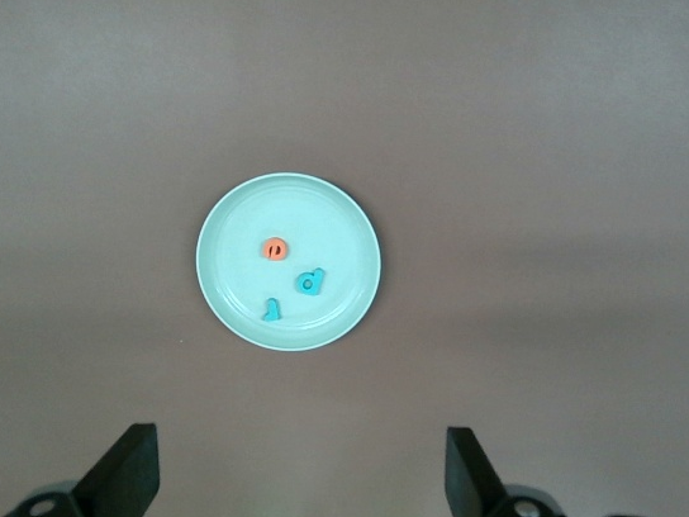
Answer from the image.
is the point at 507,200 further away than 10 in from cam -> yes
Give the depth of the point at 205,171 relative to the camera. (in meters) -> It's roughly 0.530 m from the lens.
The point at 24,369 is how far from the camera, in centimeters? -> Around 59.5 cm.
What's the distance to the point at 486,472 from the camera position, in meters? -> 0.120 m or so.
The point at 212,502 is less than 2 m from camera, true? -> yes
